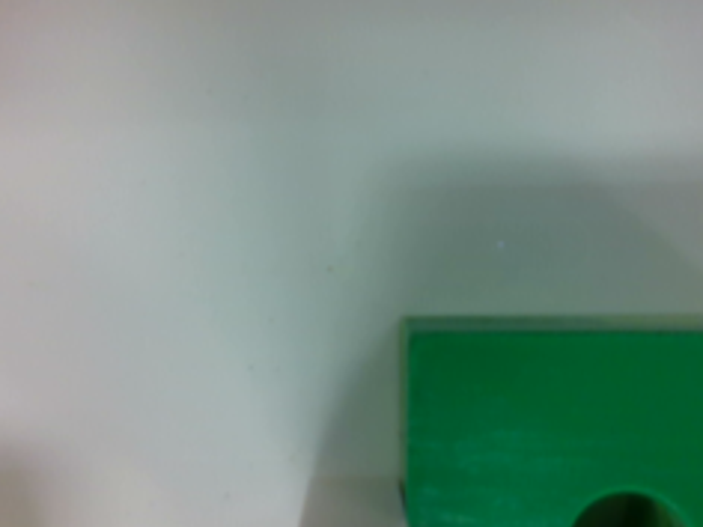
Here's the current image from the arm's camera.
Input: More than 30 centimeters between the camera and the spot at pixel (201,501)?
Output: no
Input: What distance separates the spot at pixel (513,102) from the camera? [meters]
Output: 0.150 meters.
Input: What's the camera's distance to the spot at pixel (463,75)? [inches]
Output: Depth: 5.9 inches.
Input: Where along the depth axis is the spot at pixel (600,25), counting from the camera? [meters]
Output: Close to 0.149 meters.
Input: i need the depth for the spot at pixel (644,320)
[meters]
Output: About 0.140 meters.
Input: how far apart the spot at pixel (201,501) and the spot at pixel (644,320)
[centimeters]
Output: About 7.8 centimeters, straight-line.
